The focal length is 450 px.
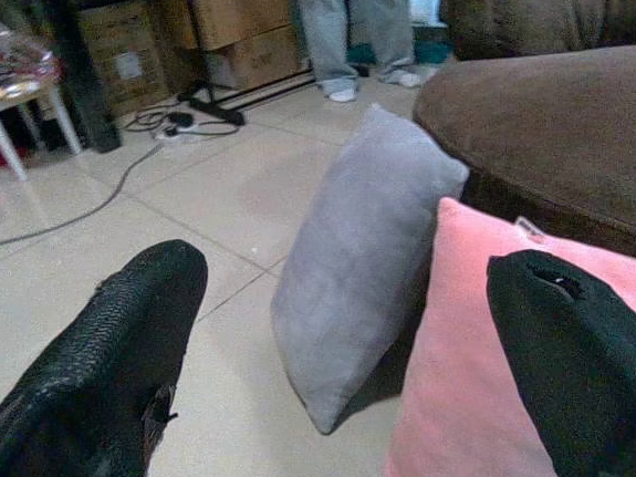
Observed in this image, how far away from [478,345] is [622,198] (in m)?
0.176

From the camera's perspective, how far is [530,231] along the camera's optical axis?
16.38 inches

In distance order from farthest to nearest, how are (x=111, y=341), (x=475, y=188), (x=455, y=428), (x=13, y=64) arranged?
(x=13, y=64) → (x=475, y=188) → (x=455, y=428) → (x=111, y=341)

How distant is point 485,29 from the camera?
67.5 cm

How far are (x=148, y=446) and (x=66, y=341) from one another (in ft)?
0.078

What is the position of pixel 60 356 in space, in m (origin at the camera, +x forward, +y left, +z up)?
(0.060, 0.035, -0.016)

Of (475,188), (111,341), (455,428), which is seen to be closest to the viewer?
(111,341)

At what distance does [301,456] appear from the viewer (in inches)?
24.29

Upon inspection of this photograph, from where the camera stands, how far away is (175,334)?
0.081m

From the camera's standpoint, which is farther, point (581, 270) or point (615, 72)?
point (615, 72)

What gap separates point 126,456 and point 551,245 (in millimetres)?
409

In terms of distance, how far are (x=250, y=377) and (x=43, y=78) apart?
1.140 metres

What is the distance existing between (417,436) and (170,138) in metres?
1.311

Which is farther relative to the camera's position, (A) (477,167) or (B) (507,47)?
(B) (507,47)

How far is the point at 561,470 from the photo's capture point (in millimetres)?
76

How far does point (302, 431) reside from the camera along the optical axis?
2.121 feet

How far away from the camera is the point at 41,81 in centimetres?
129.4

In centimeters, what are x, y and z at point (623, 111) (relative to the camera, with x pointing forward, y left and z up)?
(43.9, -29.8, 12.4)

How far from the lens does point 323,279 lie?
1.926 feet

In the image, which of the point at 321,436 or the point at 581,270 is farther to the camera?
the point at 321,436

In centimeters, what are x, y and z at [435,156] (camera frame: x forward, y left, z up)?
(50.3, -13.2, 9.1)

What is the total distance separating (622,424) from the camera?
6.4 centimetres

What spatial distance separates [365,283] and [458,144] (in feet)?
0.647
